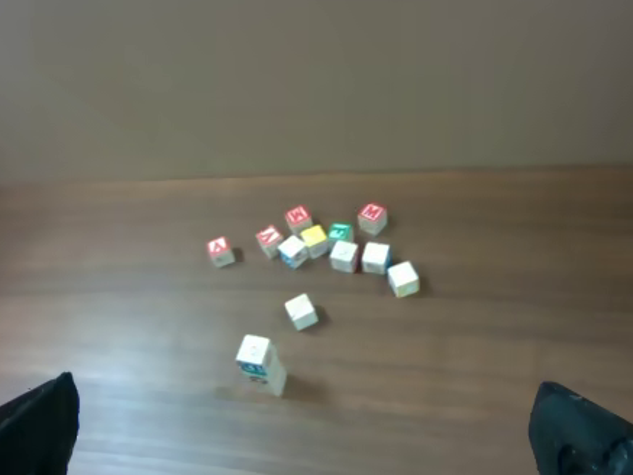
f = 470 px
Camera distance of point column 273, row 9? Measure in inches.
22.8 inches
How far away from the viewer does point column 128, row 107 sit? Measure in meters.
0.735 meters
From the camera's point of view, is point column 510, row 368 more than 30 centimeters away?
yes
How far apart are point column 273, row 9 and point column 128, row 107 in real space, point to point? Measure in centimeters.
30.1 centimeters
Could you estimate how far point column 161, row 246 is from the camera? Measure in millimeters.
751 millimeters
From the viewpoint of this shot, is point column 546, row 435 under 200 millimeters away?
yes
